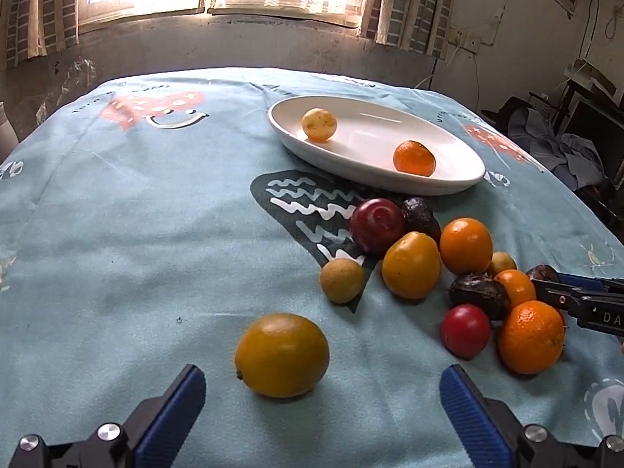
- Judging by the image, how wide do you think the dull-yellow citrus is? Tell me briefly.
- Best guess: 0.041 metres.
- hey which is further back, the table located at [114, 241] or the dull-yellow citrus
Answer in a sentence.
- The table is the more distant one.
